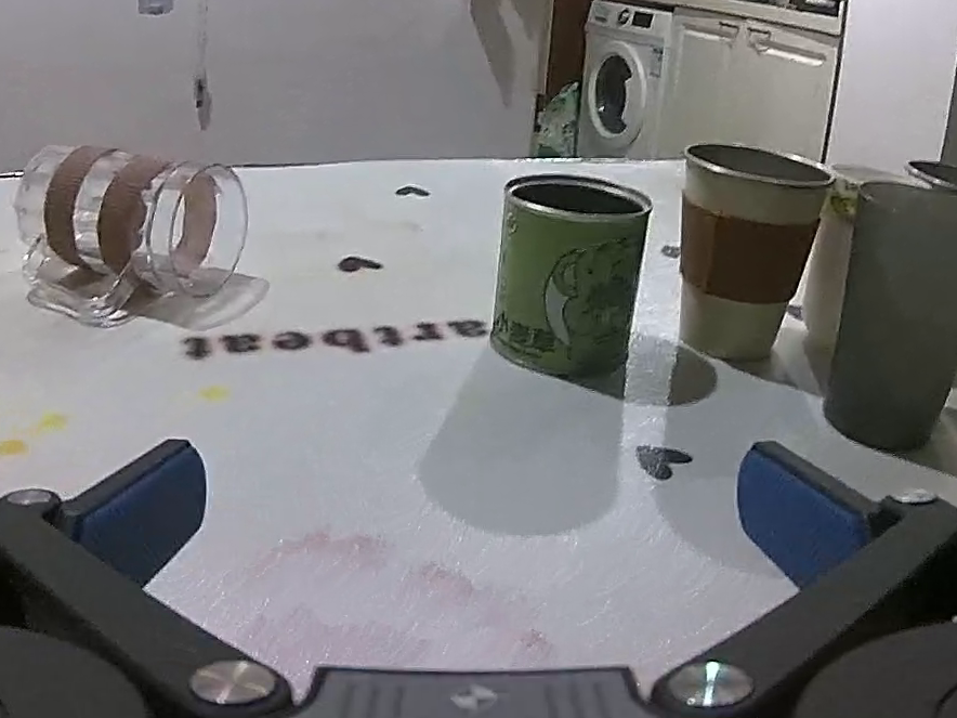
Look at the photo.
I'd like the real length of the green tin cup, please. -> 10.4 cm
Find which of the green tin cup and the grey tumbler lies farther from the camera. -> the green tin cup
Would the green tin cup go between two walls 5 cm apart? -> nope
